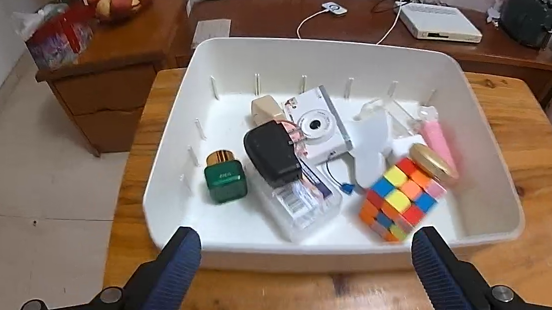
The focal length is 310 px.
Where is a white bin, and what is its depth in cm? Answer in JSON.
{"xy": [327, 45], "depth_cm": 33.8}
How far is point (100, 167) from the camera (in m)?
1.04
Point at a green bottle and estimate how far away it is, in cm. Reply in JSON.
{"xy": [225, 178], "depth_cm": 27.5}
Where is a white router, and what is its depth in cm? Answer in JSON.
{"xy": [440, 26], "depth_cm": 101.8}
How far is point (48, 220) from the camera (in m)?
0.87
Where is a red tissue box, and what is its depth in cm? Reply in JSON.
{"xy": [59, 38], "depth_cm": 63.8}
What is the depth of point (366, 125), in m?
0.33
